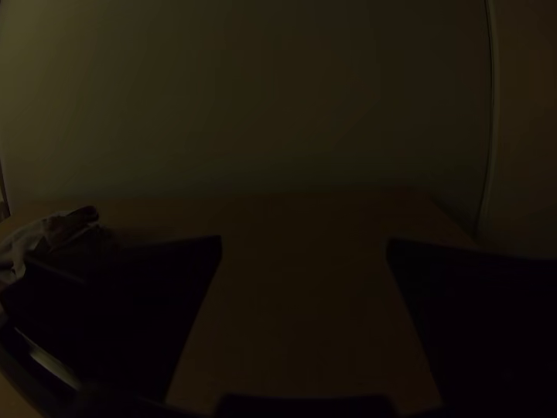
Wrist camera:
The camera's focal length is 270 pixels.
Query: Give the depth of pixel (279, 44) relative to the camera. In centimeters, please.
Result: 47.8
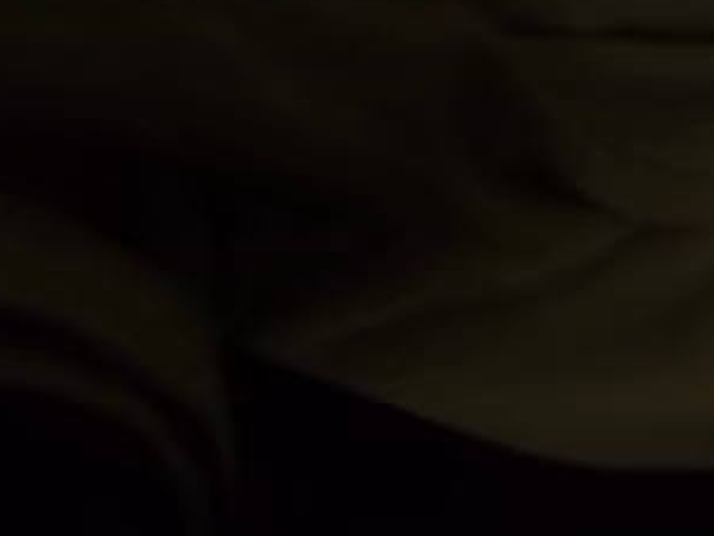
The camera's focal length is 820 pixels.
Query: Give the depth of pixel (378, 150) relative to the camera. In centimeters, please.
Result: 15.1
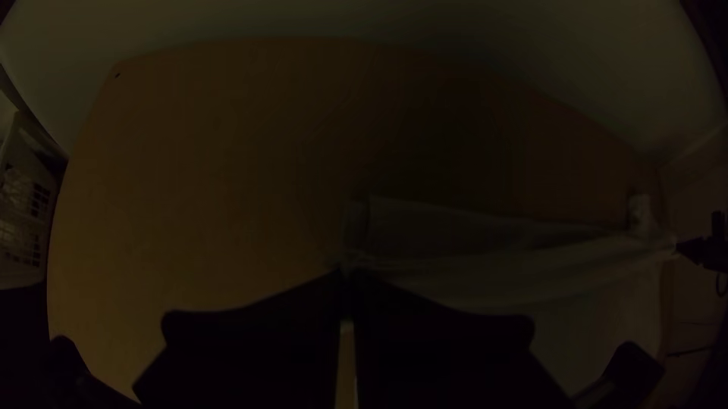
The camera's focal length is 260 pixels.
Query: Give the depth of pixel (397, 125) relative to the camera. In centimeters, please.
Result: 19.6
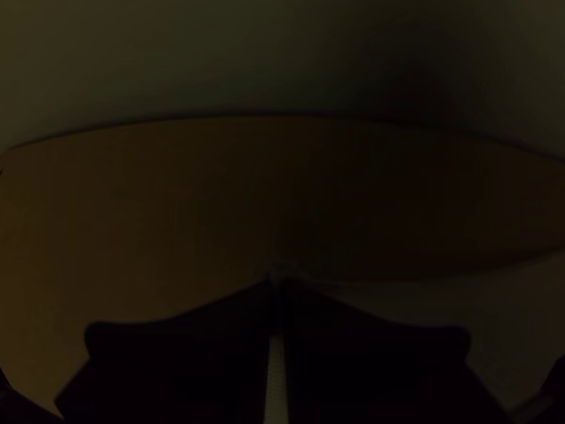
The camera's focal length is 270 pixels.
Query: Give the depth of pixel (140, 222) relative to the camera. In centimeters, please.
Result: 15.0
